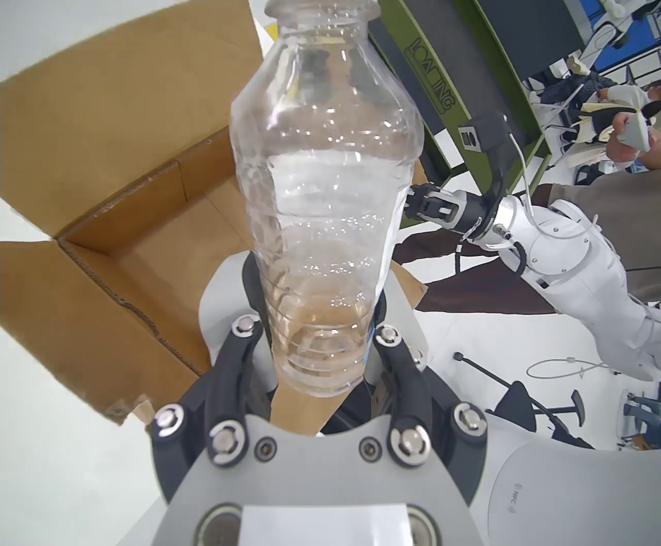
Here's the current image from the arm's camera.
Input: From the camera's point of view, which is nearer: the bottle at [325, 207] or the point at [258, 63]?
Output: bottle at [325, 207]
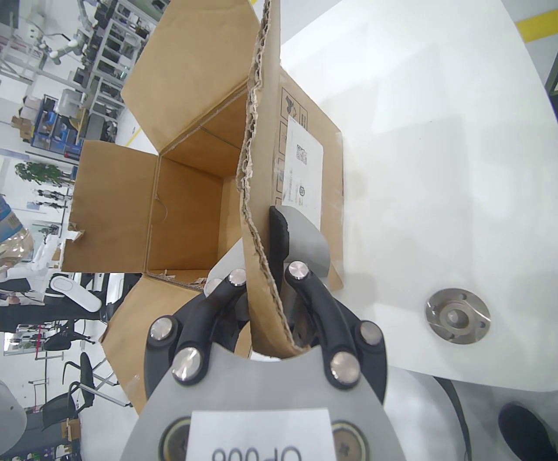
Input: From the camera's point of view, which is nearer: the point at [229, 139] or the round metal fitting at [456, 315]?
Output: round metal fitting at [456, 315]
